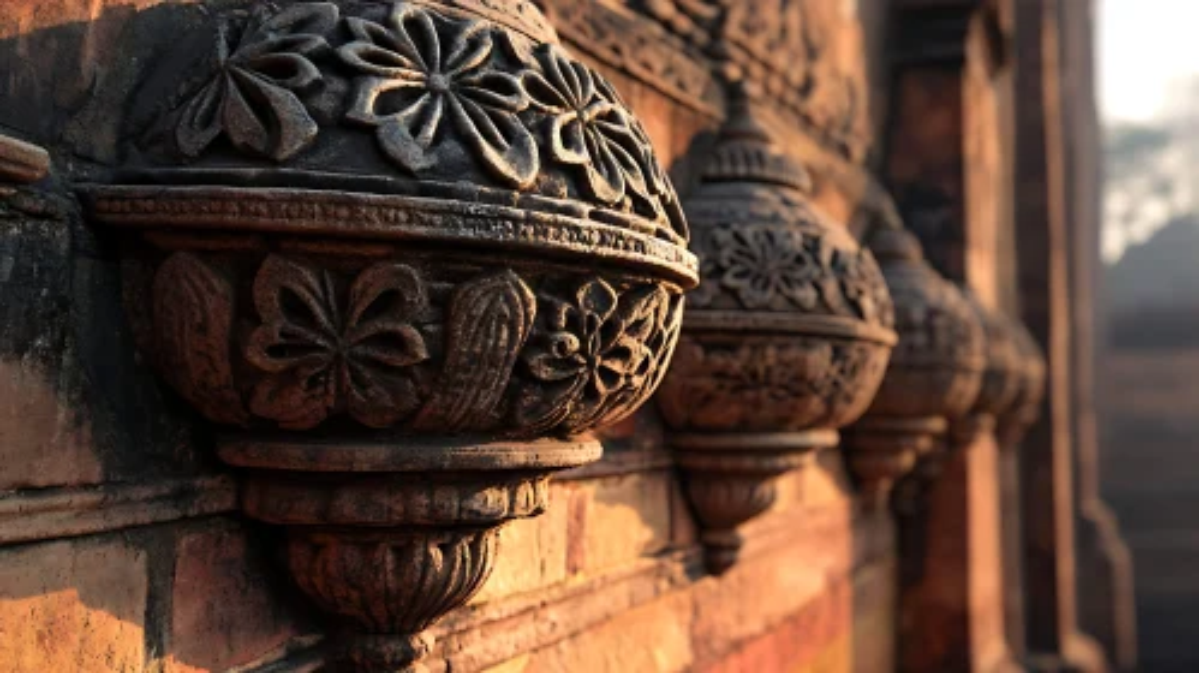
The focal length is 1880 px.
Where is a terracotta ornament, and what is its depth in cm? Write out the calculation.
Location: (765, 335)
Endpoints: (722, 570), (741, 94)
Span in pixels = √((741 − 722)² + (570 − 94)²) = 476 px
True span ≈ 39.6 cm
Depth = focal length × true span / span in pixels = 1880 × 39.6 / 476 = 156.4 cm
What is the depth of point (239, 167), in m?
1.039
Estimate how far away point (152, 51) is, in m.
1.075
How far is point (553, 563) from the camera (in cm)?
138.2
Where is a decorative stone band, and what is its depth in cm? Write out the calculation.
Location: (395, 219)
Endpoints: (82, 191), (698, 263)
Span in pixels = √((698 − 82)² + (263 − 191)²) = 620 px
True span ≈ 34.1 cm
Depth = focal length × true span / span in pixels = 1880 × 34.1 / 620 = 103.4 cm
